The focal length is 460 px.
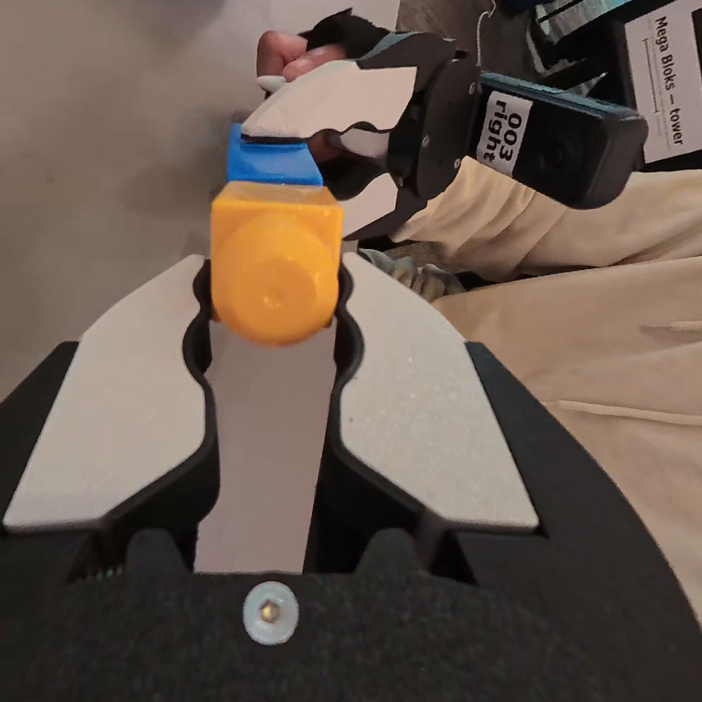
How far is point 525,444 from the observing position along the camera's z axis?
0.262ft

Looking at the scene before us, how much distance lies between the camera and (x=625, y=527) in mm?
72

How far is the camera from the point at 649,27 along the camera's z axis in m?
0.639

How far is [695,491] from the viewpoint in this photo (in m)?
0.424

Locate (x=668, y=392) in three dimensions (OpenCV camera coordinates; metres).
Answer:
(0.258, 0.027, 0.446)

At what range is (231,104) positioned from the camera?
28.5 centimetres

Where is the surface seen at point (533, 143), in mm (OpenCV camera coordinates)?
(87, -104, 232)

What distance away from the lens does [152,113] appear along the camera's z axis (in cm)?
24.0

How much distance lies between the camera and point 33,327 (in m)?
0.195

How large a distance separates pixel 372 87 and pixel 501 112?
0.086 m

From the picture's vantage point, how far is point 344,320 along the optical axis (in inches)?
4.00
